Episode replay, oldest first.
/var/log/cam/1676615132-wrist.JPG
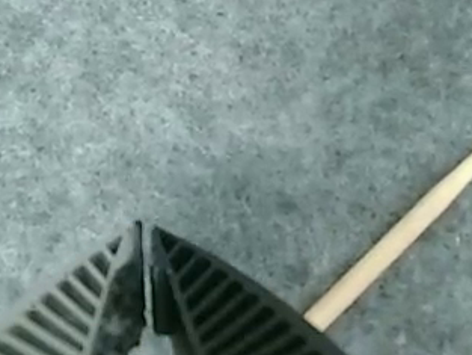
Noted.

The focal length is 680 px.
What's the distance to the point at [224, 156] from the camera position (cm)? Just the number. 16.2
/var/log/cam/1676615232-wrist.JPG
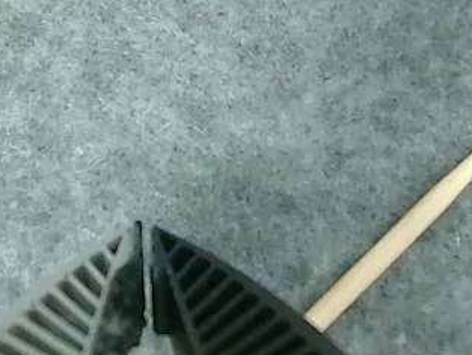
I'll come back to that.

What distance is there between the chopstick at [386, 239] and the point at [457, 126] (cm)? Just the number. 3.5
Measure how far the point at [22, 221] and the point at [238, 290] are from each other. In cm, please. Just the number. 6.7
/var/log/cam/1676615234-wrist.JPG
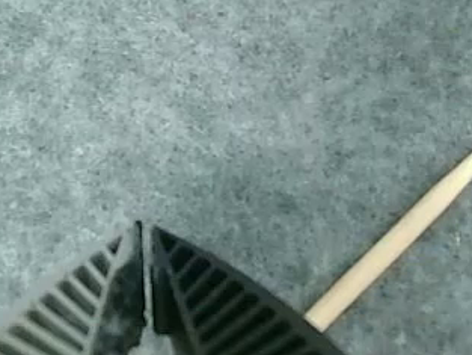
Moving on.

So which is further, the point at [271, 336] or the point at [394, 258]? point at [394, 258]
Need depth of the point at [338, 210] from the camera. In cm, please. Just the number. 16.5
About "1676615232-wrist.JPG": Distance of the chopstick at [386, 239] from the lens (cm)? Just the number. 16.4
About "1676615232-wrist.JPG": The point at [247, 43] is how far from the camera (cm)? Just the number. 16.5
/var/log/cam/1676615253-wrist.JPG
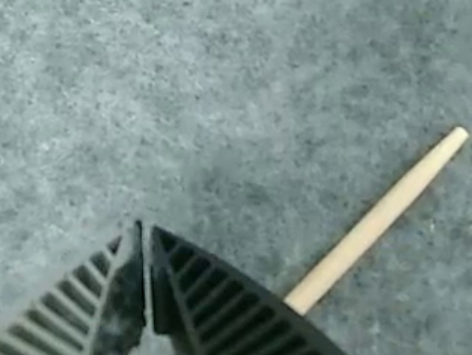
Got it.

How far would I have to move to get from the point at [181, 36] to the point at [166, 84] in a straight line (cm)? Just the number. 1.2
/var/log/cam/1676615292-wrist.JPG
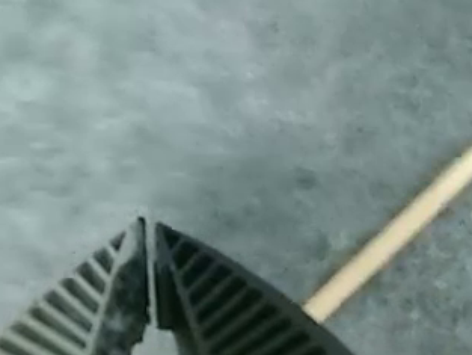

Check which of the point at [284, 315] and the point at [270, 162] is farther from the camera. point at [270, 162]
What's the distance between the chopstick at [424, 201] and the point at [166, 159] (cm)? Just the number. 6.3
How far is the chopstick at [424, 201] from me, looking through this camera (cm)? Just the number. 16.7
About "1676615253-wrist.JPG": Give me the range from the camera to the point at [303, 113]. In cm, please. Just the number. 16.4
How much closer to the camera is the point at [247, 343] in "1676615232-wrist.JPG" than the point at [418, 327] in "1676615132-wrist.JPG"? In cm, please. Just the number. 7.0
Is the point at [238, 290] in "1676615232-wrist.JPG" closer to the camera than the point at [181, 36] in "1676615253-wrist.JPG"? Yes
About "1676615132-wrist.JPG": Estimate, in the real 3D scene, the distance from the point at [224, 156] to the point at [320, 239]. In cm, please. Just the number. 3.1
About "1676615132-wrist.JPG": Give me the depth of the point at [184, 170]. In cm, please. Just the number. 16.0
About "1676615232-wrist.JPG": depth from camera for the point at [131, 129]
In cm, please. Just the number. 15.9
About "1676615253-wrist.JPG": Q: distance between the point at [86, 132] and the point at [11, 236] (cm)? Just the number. 2.9
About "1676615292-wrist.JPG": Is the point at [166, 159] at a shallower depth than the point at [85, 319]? No
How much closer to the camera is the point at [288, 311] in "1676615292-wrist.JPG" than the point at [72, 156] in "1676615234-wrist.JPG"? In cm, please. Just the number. 5.4
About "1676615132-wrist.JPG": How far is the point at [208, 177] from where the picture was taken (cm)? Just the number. 16.1
